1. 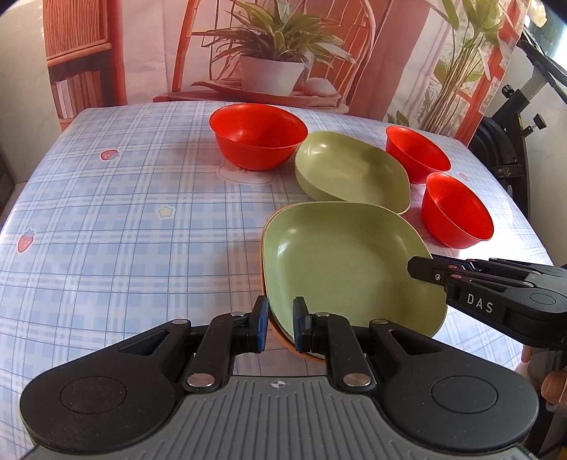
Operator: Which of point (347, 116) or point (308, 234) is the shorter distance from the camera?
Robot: point (308, 234)
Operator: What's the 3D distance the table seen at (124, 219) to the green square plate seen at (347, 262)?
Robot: roughly 21.9 centimetres
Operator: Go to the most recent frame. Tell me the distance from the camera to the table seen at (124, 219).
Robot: roughly 23.5 centimetres
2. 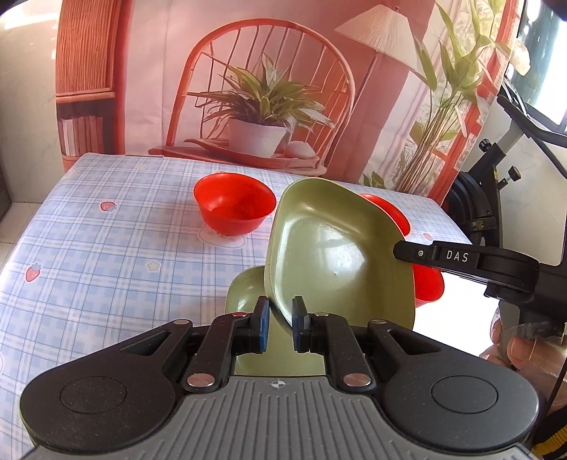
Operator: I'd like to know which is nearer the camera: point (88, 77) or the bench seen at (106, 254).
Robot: the bench seen at (106, 254)
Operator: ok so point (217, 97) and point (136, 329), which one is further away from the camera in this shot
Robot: point (217, 97)
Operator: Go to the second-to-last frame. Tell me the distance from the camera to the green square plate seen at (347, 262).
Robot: roughly 22.3 centimetres
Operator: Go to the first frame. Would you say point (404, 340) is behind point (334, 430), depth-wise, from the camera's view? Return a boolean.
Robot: true
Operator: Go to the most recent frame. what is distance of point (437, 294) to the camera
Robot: roughly 32.7 centimetres
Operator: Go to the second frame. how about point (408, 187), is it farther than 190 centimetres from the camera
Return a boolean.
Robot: false
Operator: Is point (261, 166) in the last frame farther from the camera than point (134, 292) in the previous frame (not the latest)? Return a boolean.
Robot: true
